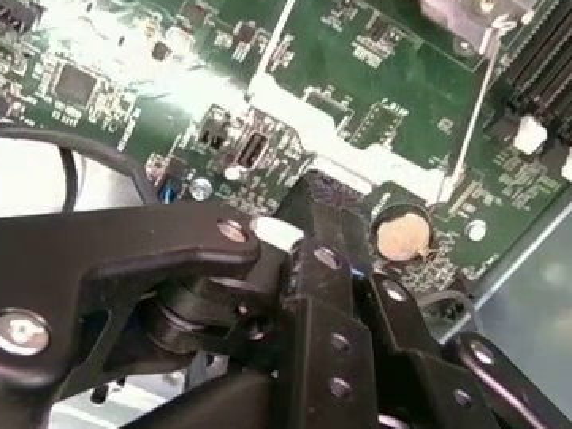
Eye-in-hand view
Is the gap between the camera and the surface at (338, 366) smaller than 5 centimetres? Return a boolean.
False
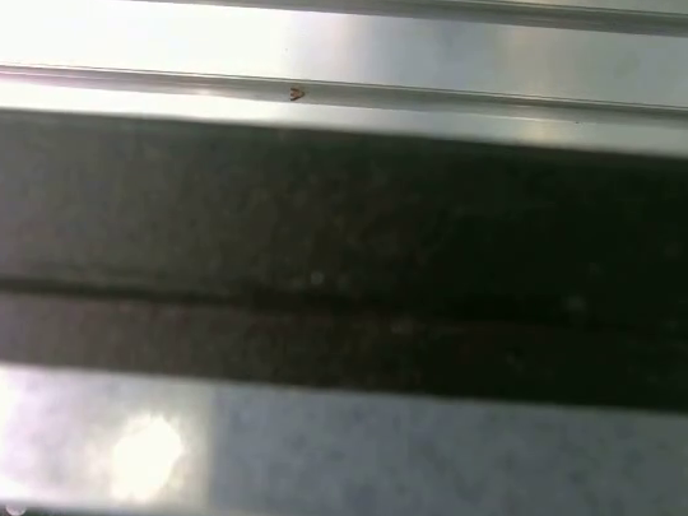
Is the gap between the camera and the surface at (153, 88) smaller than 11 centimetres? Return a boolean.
False
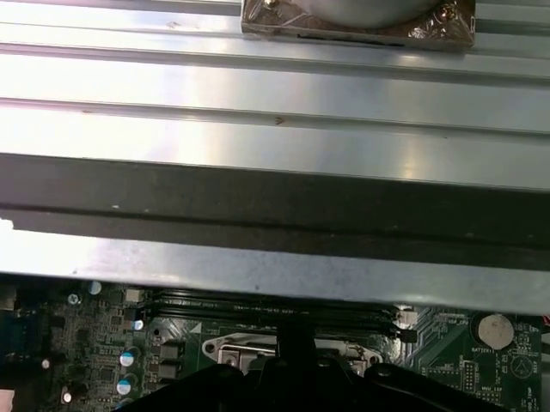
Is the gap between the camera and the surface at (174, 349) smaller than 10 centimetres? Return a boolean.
False
